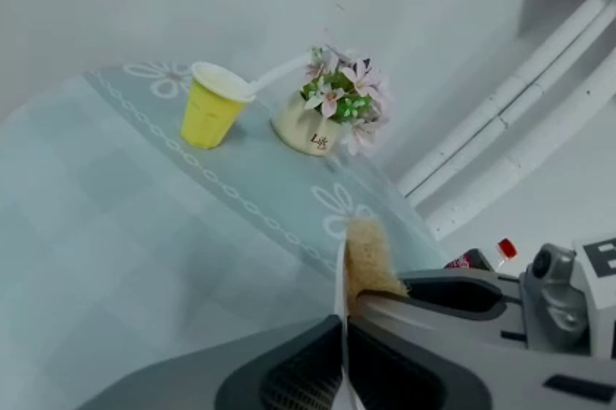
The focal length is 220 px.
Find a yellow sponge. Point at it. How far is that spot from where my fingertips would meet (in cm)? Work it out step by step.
Where the fingertips would meet: pixel (352, 312), depth: about 11.0 cm
Yellow sponge: pixel (368, 265), depth: about 13.3 cm
Forward = object depth - fingertip depth = 13.3 - 11.0 = 2.3 cm
Right of the fingertips: about 1.1 cm
Down from the fingertips: about -2.0 cm
Straight-line distance = sqrt(forward^2 + right^2 + down^2) = sqrt(2.3^2 + 1.1^2 + (-2.0)^2) = 3.2 cm
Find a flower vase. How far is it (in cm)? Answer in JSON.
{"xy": [302, 130], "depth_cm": 35.2}
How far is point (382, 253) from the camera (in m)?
0.13
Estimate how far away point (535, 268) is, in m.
0.11
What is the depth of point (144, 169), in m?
0.16
